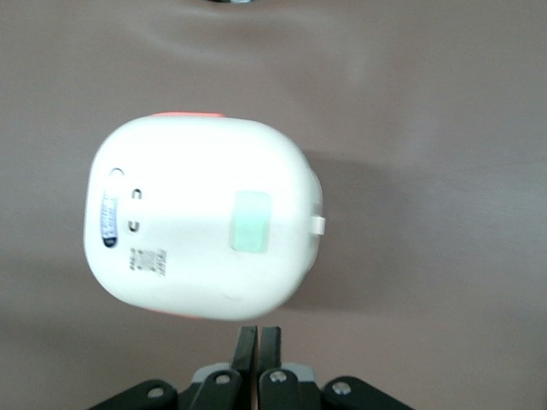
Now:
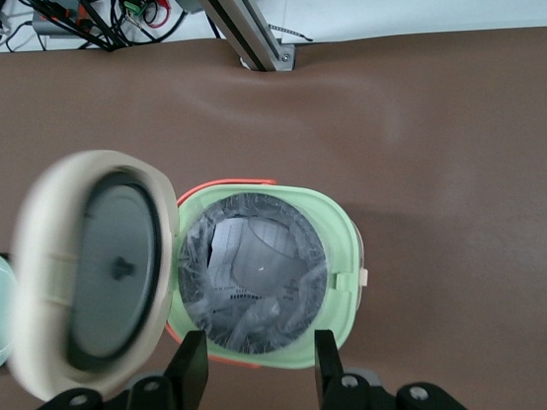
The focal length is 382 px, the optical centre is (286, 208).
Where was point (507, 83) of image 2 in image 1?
[477, 25]
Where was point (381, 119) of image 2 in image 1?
[345, 60]
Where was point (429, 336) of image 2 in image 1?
[384, 288]
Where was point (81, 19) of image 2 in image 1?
out of view
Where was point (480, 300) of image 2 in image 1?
[437, 251]
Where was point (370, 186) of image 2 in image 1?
[331, 132]
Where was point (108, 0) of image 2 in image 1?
out of view
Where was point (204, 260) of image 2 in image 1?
moved
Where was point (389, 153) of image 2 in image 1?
[352, 97]
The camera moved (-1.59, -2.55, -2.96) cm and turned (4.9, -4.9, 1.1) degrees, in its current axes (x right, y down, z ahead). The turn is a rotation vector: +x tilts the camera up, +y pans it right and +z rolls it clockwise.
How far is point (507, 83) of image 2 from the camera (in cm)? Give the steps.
Match in image 1: (477, 25)
Lens distortion: small
Without the rotation = (477, 25) rotated by (-4.9, 4.9, -1.1) degrees = (508, 52)
Parallax in y = 52 - 83 = -31 px
Pixels from centre = 52 - 208 = -156 px
Depth = (focal length * move down - pixels from centre * move ahead) / parallax = (382 * (-2.55) - (-156) * (-2.96)) / (-31) = (-974.1 - 461.76) / (-31) = -1435.86 / (-31) = 46.3 cm
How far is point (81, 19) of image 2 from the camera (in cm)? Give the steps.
Match in image 1: out of view, so can't triangulate
Depth by eye: about 60.7 cm
